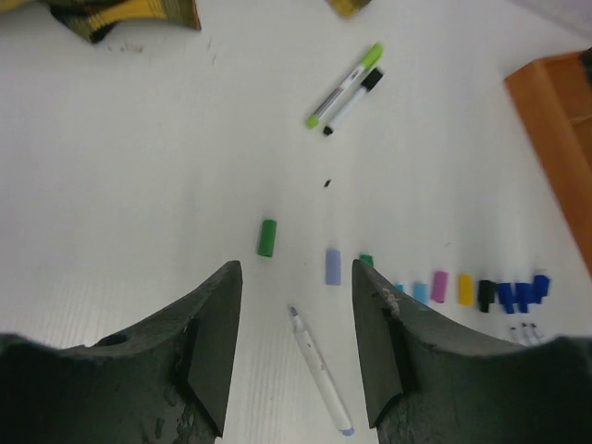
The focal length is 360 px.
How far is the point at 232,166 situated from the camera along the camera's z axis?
0.309 metres

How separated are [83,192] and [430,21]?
440mm

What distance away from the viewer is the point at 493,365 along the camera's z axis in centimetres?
4.3

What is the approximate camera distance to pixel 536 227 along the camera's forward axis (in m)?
0.443

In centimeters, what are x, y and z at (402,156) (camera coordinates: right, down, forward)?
(10.8, -6.9, 38.5)

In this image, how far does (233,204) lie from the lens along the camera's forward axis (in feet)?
0.991

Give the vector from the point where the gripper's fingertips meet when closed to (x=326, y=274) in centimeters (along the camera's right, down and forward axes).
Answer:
(2.4, 2.8, 17.0)

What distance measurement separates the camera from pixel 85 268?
251 mm

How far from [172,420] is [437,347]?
0.172ft

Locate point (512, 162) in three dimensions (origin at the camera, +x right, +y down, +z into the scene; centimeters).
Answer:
(26.7, -7.5, 45.2)

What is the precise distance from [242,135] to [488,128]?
0.318m

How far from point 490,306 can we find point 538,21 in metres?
0.460

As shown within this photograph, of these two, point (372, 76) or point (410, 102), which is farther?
point (410, 102)

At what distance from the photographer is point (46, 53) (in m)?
0.272

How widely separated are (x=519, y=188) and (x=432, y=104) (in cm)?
15.4

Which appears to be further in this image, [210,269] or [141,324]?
[210,269]

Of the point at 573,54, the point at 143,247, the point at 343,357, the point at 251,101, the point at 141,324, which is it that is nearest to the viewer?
the point at 141,324

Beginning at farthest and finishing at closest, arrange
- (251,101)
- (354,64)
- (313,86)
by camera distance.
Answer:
(354,64)
(313,86)
(251,101)

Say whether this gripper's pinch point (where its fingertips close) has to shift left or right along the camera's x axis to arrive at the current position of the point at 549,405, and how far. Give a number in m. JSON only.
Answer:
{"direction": "right", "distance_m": 0.028}

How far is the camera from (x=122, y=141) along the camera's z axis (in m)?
0.279

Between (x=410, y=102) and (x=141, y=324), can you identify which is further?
(x=410, y=102)

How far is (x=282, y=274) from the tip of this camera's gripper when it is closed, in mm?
158

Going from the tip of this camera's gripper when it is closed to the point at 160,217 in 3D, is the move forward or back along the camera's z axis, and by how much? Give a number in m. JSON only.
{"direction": "forward", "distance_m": 0.128}

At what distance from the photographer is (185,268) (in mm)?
276

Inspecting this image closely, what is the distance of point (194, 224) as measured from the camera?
0.939 feet

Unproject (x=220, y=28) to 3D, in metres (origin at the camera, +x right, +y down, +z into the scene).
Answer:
(-0.076, -0.180, 0.334)

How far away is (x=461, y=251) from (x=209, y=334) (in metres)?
0.352
